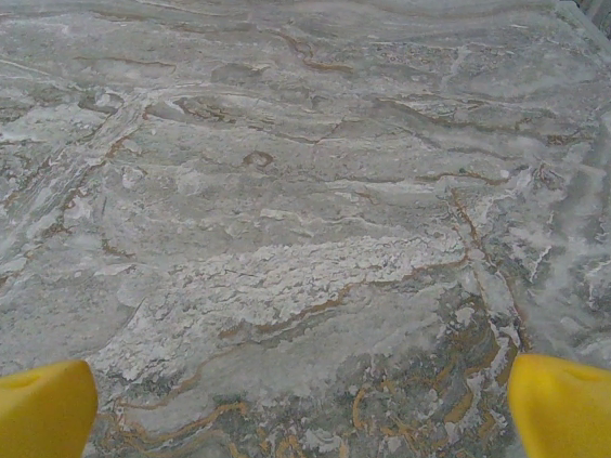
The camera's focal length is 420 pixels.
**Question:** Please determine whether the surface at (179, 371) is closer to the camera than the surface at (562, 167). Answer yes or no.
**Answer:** yes

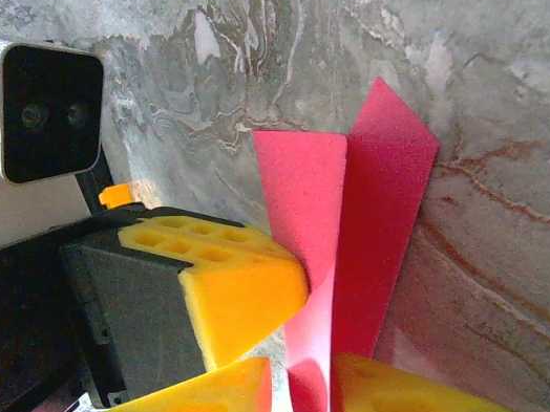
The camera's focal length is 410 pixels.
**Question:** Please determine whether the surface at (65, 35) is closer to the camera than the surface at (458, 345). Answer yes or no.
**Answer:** no

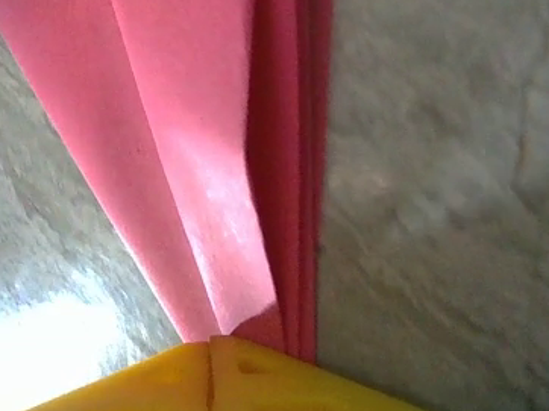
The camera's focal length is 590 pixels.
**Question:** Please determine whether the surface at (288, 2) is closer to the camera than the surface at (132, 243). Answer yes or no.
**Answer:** yes

